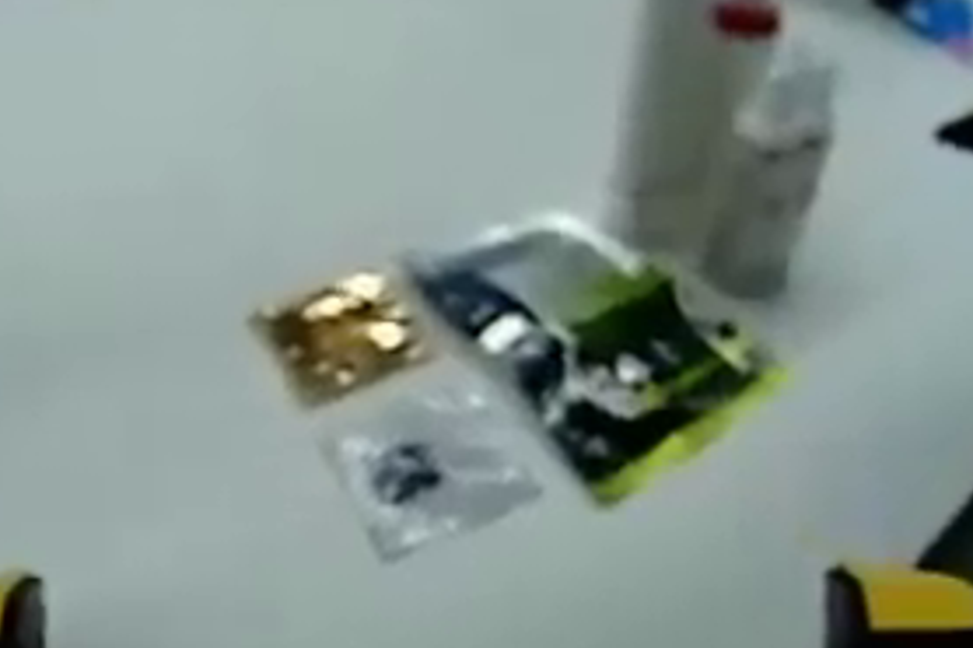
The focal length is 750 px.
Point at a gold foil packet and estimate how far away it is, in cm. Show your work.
Position in the image: (351, 331)
Opposite edges: (278, 364), (407, 308)
Size in pixels = √((407 − 278)² + (364 − 308)²) = 141 px
True size ≈ 6.4 cm
Depth = focal length × true size ÷ size in pixels = 750 × 6.4 ÷ 141 = 34.0 cm
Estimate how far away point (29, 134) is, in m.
0.48
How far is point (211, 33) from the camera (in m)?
0.63
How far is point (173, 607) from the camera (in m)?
0.22
